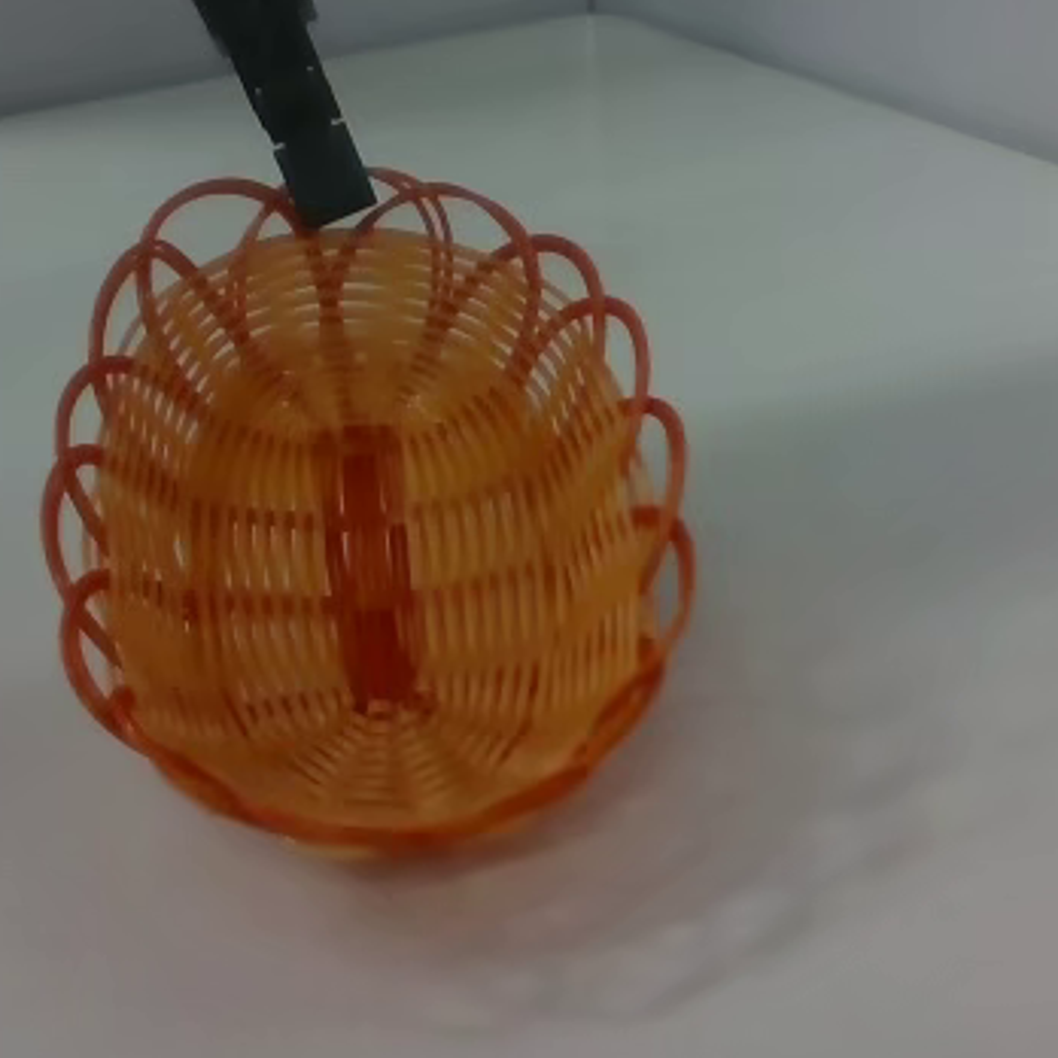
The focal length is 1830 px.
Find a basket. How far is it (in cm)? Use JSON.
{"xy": [381, 530], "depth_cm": 38.6}
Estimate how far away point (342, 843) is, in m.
0.346
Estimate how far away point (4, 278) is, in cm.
66.9
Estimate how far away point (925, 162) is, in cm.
71.1
